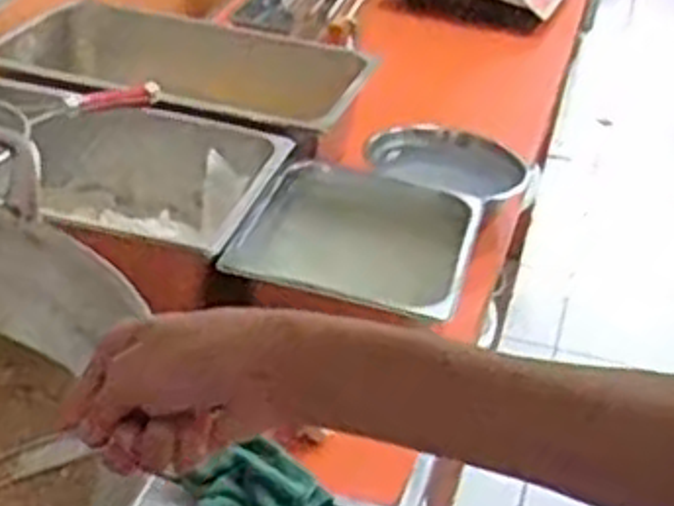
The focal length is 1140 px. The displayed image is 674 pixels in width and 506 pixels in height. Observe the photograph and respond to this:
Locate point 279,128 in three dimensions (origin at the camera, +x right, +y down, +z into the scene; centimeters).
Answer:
(-7.8, -15.9, 150.7)

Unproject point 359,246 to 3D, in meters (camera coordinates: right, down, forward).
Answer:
(0.027, -0.007, 1.524)

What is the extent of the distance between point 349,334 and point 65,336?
0.40 meters

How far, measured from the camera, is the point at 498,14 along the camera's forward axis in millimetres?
2503

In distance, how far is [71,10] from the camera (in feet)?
5.65

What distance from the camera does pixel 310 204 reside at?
1.52m

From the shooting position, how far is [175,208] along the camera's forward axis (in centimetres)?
154.9

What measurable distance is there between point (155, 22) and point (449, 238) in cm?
59.9

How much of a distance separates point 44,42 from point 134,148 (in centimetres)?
33.7

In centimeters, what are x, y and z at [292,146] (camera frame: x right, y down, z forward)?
(-5.9, -13.3, 147.6)

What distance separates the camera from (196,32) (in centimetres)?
178.7

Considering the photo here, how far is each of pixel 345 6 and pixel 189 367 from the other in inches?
63.57

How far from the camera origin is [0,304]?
885 mm

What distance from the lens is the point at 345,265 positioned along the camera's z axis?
1.53 metres

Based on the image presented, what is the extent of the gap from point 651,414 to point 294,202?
1030 millimetres

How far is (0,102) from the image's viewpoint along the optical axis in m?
1.46

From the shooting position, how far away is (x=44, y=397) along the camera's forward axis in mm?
800

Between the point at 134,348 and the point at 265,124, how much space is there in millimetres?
1017
